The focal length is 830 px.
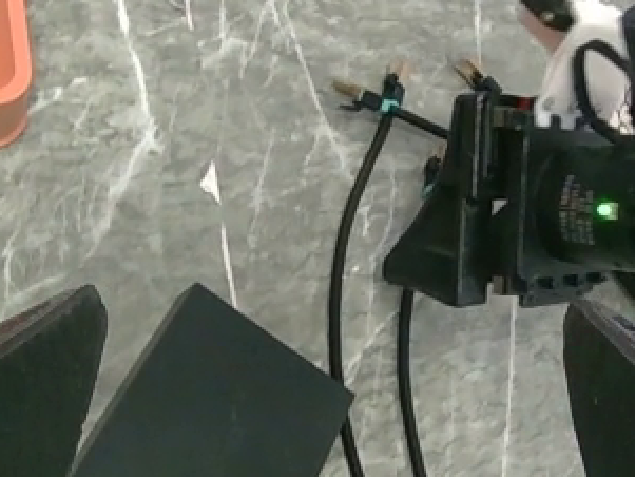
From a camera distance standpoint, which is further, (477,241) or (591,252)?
(477,241)

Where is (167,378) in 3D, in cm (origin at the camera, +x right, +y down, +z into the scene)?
(-6.6, 6.2, 37.4)

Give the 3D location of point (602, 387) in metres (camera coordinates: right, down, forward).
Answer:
(0.043, 0.022, 0.123)

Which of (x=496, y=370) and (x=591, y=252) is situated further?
(x=496, y=370)

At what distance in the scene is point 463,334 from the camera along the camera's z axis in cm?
49.9

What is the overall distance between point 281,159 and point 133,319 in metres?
0.132

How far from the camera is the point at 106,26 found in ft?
1.479

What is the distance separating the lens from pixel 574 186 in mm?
363

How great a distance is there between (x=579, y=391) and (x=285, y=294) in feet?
1.042

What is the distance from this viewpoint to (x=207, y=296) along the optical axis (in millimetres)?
398

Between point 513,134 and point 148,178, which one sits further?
point 148,178

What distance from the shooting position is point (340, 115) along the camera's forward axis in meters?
0.511

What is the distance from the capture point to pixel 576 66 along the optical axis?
14.66 inches

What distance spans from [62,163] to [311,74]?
6.65 inches

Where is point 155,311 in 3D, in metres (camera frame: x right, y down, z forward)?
(-0.079, 0.035, 0.410)

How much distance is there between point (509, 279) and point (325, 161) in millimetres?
155

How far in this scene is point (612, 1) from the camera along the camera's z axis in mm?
713

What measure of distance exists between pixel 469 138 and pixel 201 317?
151 millimetres

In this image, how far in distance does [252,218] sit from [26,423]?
1.102 ft

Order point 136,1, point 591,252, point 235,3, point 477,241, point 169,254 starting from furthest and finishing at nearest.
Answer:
point 235,3
point 136,1
point 169,254
point 477,241
point 591,252

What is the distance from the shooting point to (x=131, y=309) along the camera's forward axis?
40.4 centimetres

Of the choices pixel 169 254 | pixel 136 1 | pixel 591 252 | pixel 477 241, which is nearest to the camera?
pixel 591 252

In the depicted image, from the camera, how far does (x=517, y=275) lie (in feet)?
1.239
